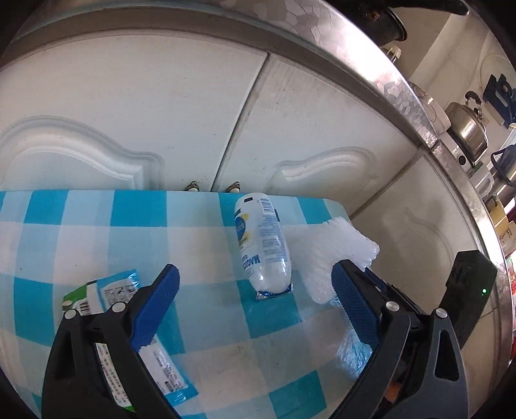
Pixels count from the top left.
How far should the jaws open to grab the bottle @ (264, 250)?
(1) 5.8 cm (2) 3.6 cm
2

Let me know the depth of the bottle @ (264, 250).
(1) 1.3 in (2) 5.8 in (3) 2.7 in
2

